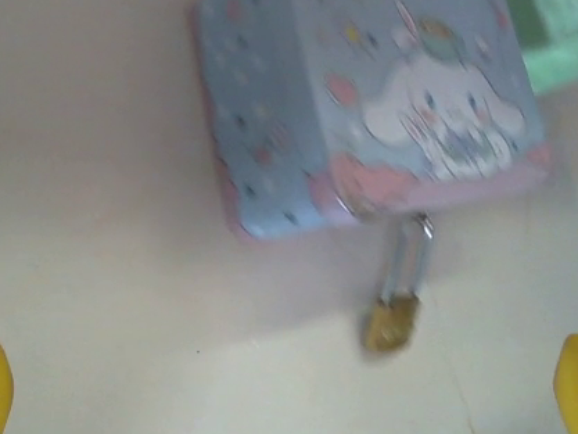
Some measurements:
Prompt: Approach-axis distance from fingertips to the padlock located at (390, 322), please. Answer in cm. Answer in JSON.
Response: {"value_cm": 14.1}

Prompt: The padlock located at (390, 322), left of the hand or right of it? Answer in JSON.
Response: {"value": "right"}

